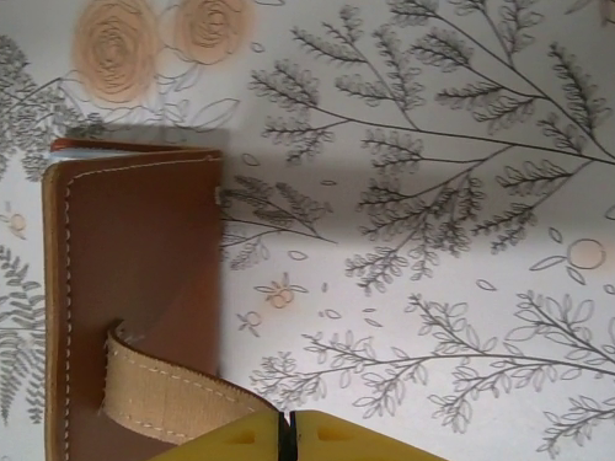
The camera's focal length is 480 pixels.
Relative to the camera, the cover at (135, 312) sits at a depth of 119 millimetres.
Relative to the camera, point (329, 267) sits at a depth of 164 millimetres.
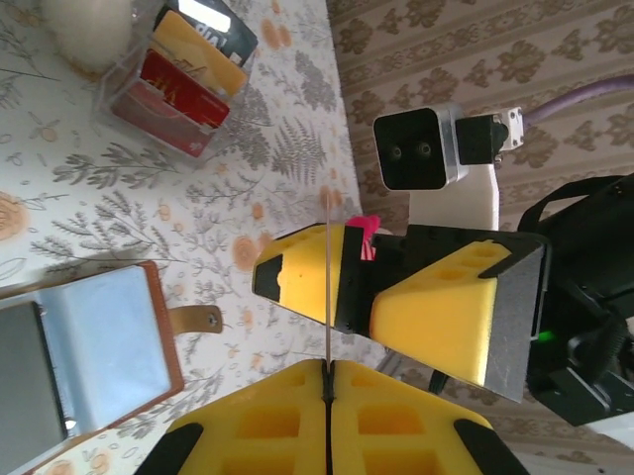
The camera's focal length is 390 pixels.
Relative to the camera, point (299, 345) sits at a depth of 481 millimetres.
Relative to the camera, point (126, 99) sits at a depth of 280 millimetres.
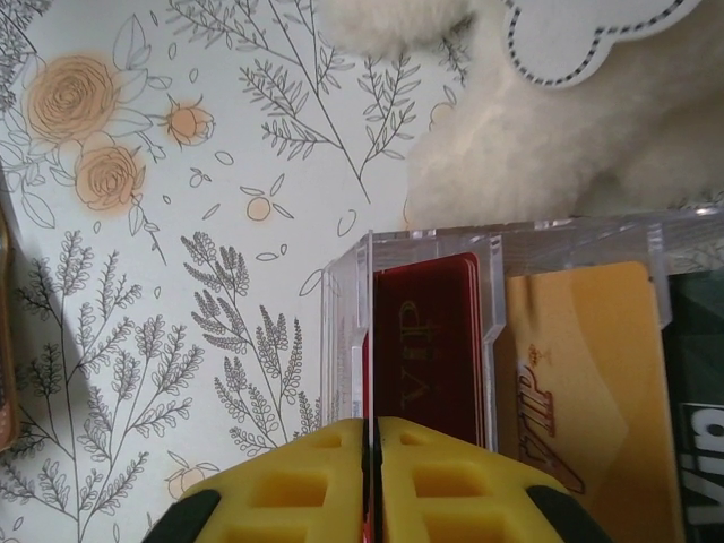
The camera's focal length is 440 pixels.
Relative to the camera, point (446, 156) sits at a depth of 124 millimetres.
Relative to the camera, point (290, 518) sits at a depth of 58 millimetres.
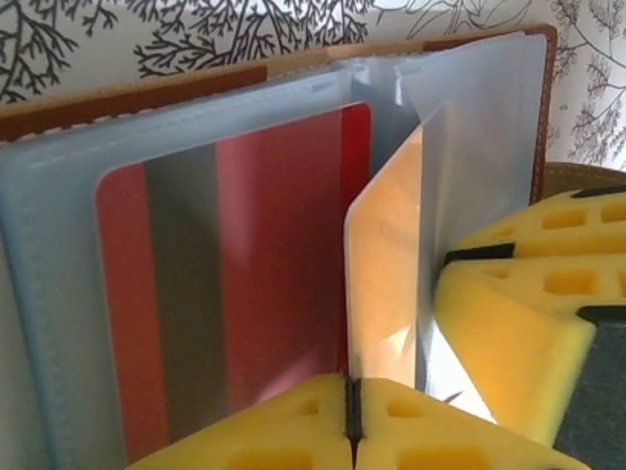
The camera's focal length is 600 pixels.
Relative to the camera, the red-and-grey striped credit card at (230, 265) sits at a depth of 89 millimetres.
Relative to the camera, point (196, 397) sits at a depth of 92 millimetres.
